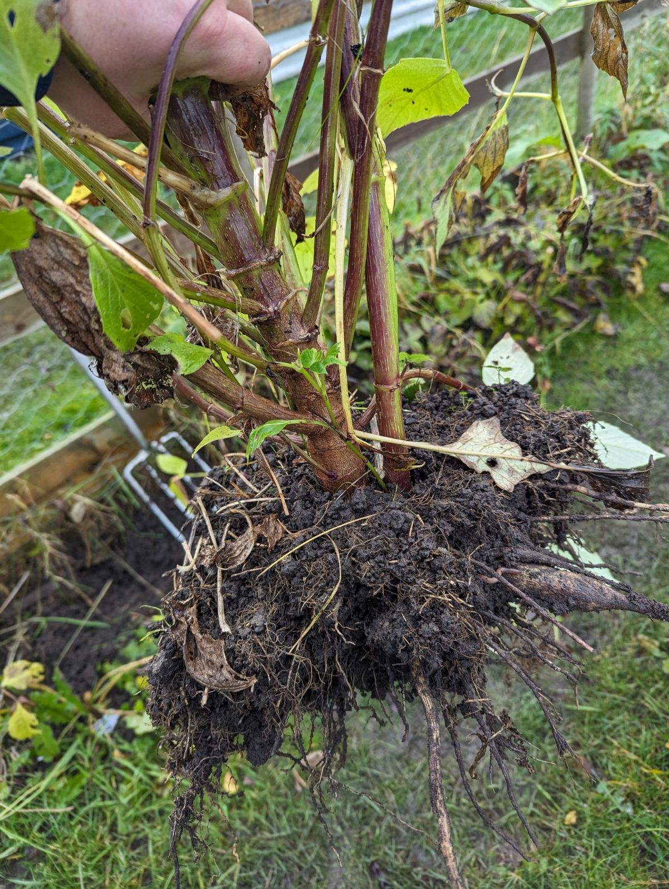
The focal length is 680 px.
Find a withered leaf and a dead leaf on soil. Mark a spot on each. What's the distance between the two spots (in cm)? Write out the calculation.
Withered leaf: at (83, 319), depth ≈ 28.4 cm
Dead leaf on soil: at (495, 454), depth ≈ 39.1 cm
Difference across the image ≈ 20.6 cm
Depth difference = 39.1 − 28.4 = 10.7 cm
Distance = √(difference across the image² + depth difference²) = √(20.6² + 10.7²) = 23.2 cm
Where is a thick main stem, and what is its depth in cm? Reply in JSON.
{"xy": [256, 269], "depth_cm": 33.3}
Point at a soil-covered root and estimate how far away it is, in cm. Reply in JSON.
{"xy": [373, 604], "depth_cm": 38.5}
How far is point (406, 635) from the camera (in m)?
0.35
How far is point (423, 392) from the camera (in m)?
0.48
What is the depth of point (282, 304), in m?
0.35
